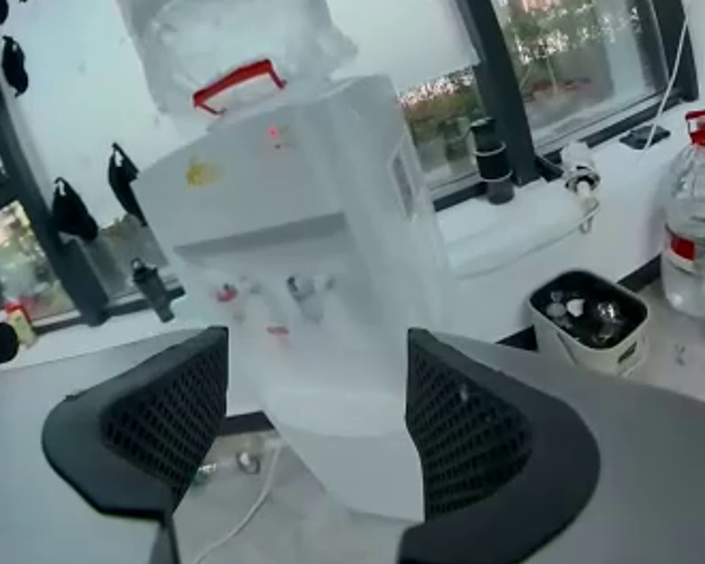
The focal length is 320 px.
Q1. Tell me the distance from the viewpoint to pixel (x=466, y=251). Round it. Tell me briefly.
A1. Looking through the camera, pixel (x=466, y=251) is about 82cm away.

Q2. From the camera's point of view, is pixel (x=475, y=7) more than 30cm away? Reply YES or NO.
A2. YES.

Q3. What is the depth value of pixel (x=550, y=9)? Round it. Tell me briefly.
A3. Pixel (x=550, y=9) is at a depth of 75cm.

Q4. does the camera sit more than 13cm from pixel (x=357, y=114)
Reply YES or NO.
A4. YES.

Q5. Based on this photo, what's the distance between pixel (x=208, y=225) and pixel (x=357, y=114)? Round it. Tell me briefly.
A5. Straight-line distance, pixel (x=208, y=225) to pixel (x=357, y=114): 20cm.

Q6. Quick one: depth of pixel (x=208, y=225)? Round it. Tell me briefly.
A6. The estimated depth of pixel (x=208, y=225) from the camera is 32cm.

